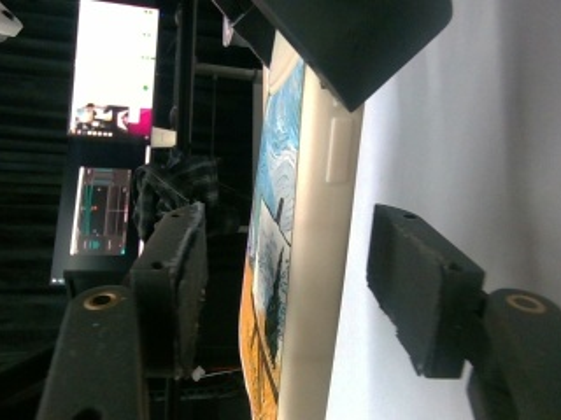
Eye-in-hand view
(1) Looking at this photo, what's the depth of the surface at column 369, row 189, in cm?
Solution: 24.3 centimeters
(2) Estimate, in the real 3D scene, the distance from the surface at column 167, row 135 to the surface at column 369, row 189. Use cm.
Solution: 130.0 centimeters
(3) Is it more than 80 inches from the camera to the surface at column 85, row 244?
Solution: nope
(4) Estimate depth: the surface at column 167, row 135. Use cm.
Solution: 141.8 centimeters
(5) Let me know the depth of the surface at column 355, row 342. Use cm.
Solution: 24.8 centimeters
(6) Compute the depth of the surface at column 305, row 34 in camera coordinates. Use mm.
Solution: 61 millimeters
